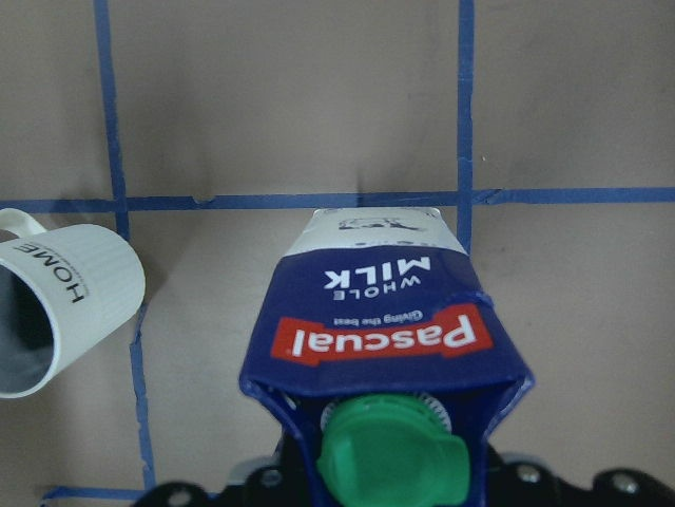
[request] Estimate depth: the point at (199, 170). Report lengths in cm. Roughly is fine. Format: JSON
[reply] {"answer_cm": 34}
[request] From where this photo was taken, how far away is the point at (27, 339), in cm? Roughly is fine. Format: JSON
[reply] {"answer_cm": 31}
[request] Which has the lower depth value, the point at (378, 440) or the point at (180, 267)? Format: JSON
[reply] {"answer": "point at (378, 440)"}
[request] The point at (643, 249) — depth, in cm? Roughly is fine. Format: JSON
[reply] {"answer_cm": 33}
